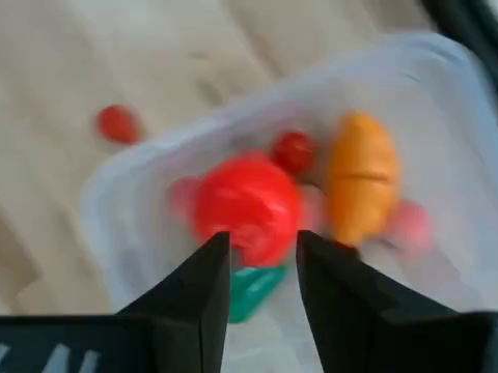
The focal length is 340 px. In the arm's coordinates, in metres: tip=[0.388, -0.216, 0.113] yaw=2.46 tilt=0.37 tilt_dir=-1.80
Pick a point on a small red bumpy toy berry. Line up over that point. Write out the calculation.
Small red bumpy toy berry: at (117, 120)
Spot straight below the gripper: (276, 224)
Gap right in the image ≈ -0.106 m
Gap up in the image ≈ 0.059 m
Image right, in the arm's axes = (cos(yaw), sin(yaw)) = (cos(2.46), sin(2.46)) = (-0.777, 0.630)
Image up, in the arm's axes = (-sin(yaw), cos(yaw)) = (-0.630, -0.777)
Move = gap right × image right + gap up × image up = -0.106 × (-0.777, 0.630) + 0.059 × (-0.630, -0.777) = (0.045, -0.113) m
Goal = tip + move = (0.388, -0.216) + (0.045, -0.113) = (0.433, -0.329) m
Length of the move = √(0.045² + (-0.113)²) = 0.122 m
Lined up already (within 0.02 m)? 0.122 ≥ 0.02, so no
